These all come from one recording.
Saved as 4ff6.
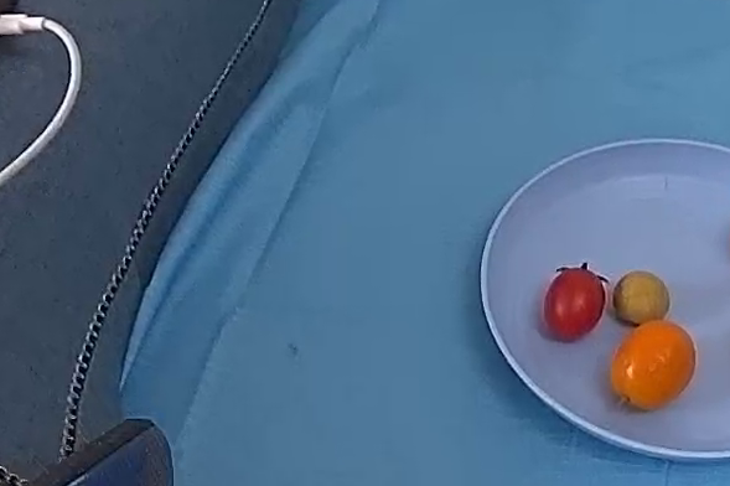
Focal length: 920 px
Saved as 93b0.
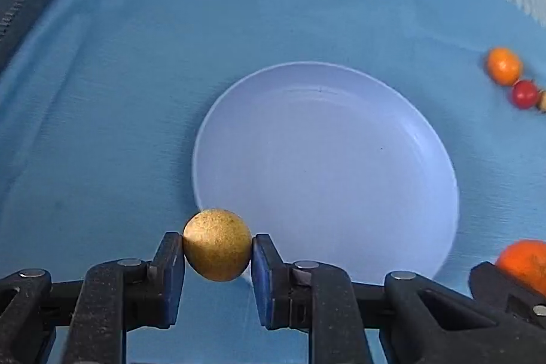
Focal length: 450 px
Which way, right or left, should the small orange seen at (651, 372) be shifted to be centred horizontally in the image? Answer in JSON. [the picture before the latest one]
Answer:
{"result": "left"}
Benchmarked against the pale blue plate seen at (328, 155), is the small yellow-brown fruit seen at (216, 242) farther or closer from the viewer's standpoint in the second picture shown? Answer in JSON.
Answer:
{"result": "closer"}
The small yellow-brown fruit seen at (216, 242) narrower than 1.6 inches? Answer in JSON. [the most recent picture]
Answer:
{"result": true}
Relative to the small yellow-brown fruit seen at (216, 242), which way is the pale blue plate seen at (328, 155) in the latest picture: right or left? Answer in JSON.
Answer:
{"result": "right"}
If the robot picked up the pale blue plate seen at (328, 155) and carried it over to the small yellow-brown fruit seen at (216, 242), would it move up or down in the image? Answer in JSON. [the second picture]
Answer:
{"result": "down"}
